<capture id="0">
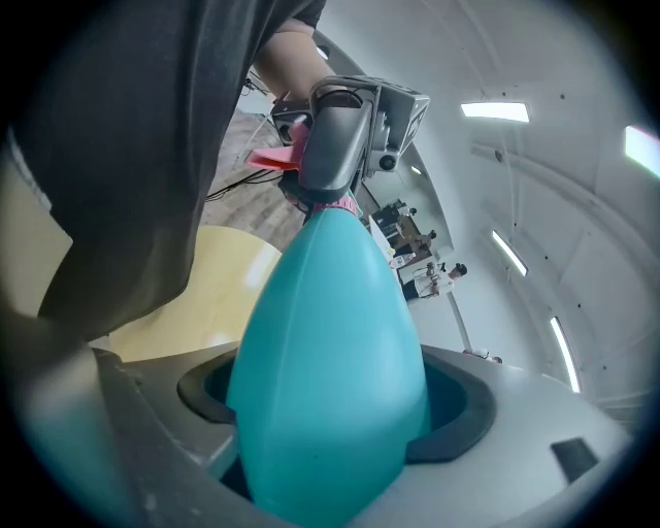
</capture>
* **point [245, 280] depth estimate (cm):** 47
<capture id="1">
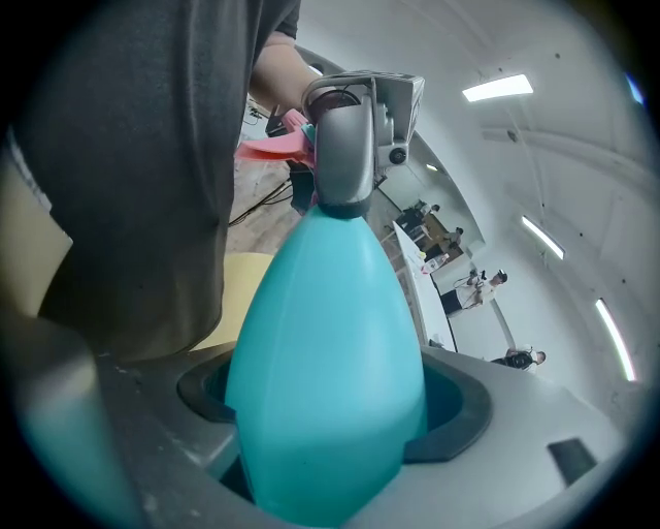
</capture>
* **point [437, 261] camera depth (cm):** 120
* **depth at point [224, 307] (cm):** 37
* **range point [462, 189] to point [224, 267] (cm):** 535
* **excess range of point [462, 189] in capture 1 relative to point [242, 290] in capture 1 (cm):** 282
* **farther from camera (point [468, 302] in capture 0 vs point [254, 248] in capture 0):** point [468, 302] in capture 0
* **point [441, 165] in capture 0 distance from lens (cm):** 316
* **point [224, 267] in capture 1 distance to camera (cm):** 43
